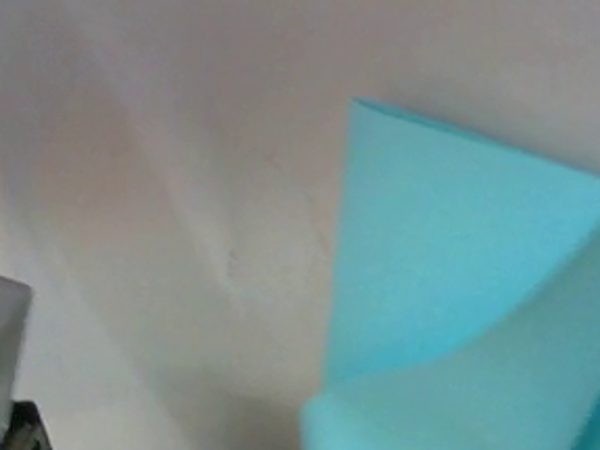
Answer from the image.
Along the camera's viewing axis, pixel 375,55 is 16 cm out.
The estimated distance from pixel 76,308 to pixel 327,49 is 17 cm.
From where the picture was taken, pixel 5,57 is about 34 cm away.
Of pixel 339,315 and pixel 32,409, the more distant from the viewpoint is pixel 32,409.
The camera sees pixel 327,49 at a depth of 18 cm.
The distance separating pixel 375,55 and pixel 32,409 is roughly 12 cm.
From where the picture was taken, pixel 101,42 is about 27 cm away.
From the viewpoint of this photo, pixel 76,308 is 30 cm away.
